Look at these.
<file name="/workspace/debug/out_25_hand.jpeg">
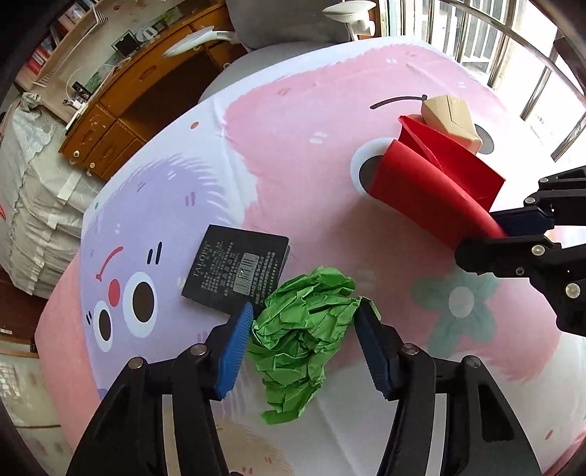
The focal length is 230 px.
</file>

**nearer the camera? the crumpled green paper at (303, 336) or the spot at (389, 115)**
the crumpled green paper at (303, 336)

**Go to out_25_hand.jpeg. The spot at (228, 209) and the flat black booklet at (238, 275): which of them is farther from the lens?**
the spot at (228, 209)

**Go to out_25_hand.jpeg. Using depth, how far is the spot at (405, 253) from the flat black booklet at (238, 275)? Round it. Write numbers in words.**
eleven centimetres

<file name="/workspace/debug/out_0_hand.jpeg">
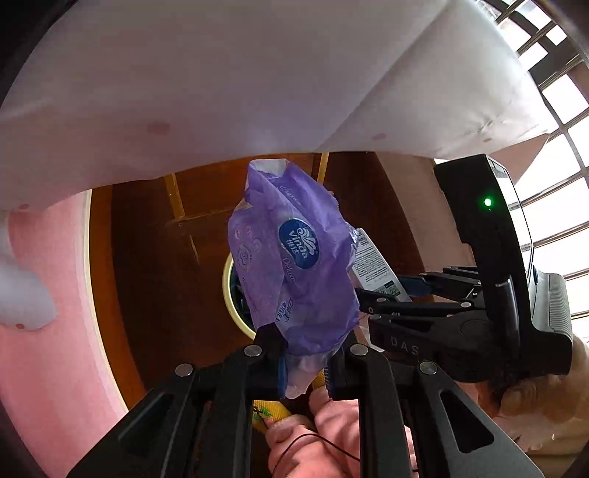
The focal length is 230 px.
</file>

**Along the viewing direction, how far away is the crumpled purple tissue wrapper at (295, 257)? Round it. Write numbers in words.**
nine centimetres

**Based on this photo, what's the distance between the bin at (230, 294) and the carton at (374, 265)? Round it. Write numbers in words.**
twenty-seven centimetres

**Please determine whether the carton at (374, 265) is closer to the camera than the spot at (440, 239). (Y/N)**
Y

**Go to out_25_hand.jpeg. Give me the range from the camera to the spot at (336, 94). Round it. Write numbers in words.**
nineteen centimetres

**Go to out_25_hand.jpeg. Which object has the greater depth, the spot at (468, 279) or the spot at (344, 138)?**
the spot at (344, 138)

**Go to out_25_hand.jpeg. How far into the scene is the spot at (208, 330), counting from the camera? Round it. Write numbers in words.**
sixteen centimetres

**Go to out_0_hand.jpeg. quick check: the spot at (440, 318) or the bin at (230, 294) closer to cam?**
the spot at (440, 318)

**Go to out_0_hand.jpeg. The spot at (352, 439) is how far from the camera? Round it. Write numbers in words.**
thirty-four centimetres

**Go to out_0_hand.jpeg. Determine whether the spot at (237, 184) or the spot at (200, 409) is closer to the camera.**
the spot at (200, 409)

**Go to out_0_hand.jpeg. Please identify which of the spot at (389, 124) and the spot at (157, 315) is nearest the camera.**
the spot at (389, 124)

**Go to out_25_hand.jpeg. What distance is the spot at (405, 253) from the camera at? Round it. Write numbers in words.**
fourteen centimetres

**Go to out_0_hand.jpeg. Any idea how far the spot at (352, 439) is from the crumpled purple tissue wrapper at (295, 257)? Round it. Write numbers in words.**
forty-six centimetres

